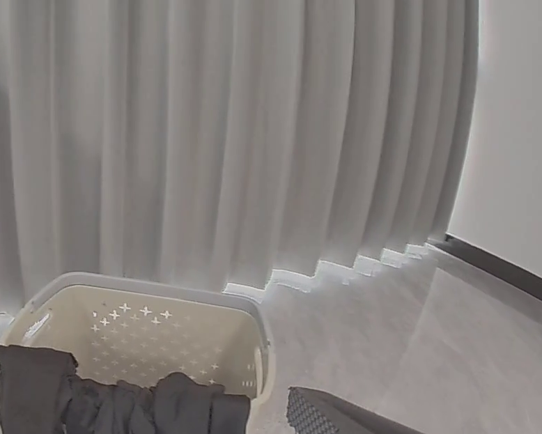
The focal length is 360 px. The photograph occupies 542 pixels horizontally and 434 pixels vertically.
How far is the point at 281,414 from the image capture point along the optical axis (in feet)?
2.700

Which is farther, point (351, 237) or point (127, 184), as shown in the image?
point (351, 237)

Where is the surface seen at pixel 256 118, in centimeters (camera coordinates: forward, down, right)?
(112.5, -30.1, -3.7)

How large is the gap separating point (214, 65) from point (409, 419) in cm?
106.1

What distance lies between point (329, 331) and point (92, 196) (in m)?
0.845

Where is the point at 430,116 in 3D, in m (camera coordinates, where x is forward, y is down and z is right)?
(1.632, -0.424, 0.722)

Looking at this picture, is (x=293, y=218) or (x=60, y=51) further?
(x=293, y=218)

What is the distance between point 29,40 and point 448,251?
7.097 ft

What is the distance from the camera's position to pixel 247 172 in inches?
46.27

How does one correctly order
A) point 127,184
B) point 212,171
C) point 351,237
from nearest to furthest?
point 127,184, point 212,171, point 351,237

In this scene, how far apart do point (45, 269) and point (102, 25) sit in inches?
27.13

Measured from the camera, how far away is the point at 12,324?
417 mm

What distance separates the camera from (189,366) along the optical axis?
665mm

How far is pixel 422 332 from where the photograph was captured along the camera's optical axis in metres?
1.277

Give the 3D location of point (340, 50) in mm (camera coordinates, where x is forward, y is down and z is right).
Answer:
(1212, -547, 259)

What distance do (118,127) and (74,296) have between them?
471mm

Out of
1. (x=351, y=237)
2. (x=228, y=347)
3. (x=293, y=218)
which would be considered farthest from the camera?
(x=351, y=237)

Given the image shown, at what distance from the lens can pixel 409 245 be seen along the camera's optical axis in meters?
1.966

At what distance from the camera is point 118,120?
844 mm

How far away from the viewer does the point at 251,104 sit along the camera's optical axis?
1085mm

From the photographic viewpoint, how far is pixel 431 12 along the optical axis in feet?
4.797

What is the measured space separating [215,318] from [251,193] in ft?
2.092

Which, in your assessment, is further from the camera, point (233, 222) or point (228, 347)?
point (233, 222)
